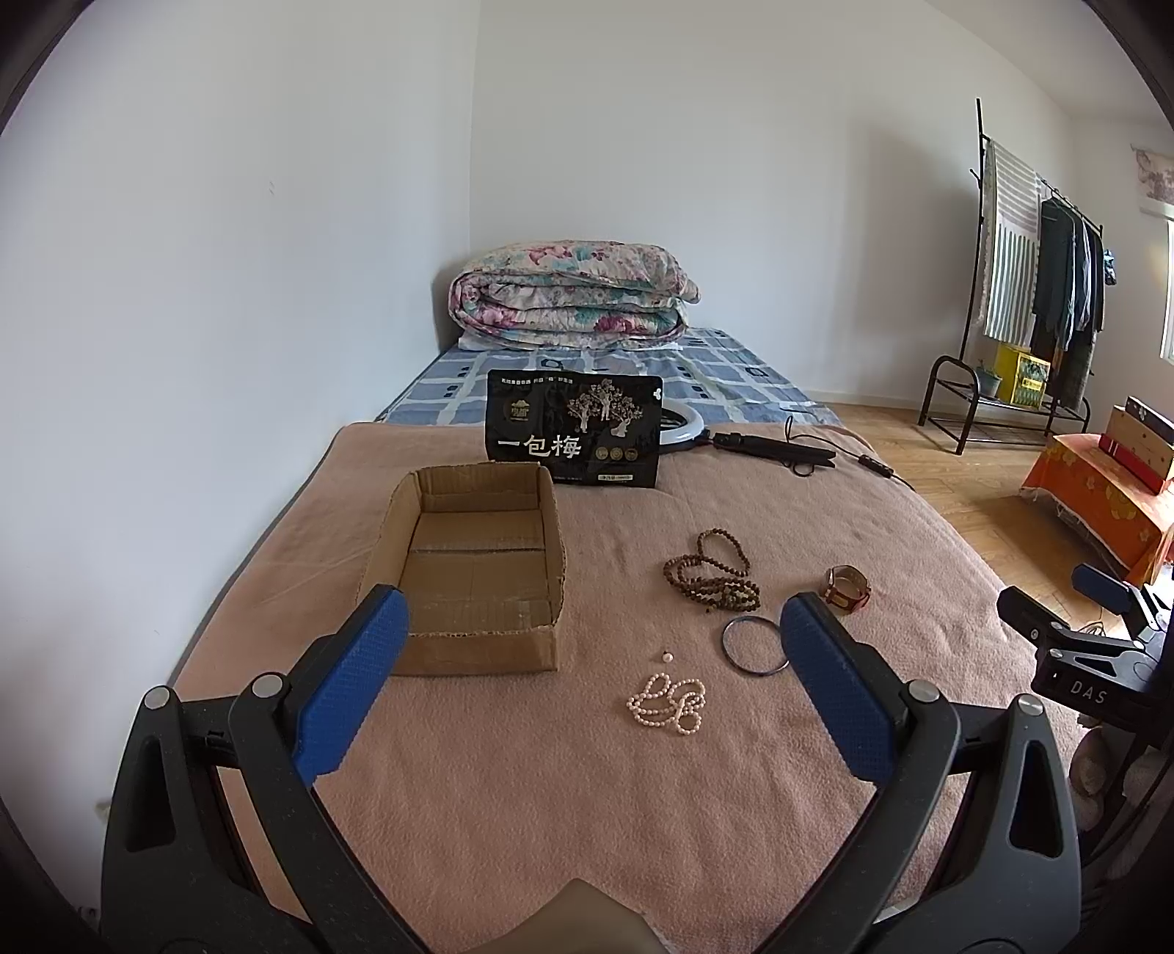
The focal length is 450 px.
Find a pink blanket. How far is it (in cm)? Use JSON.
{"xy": [514, 823], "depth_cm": 22.7}
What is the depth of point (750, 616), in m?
0.401
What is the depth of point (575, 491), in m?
0.604
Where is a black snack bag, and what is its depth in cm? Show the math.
Location: (574, 439)
Edge pixels: (484, 422), (660, 433)
Span in pixels = √((660 - 484)² + (433 - 422)²) = 176 px
True span ≈ 23.6 cm
Distance from the camera = focal length × true span / span in pixels = 450 × 23.6 / 176 = 60.3 cm
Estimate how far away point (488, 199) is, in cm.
150.6
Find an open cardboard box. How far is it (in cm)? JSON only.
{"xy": [470, 566], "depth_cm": 45.4}
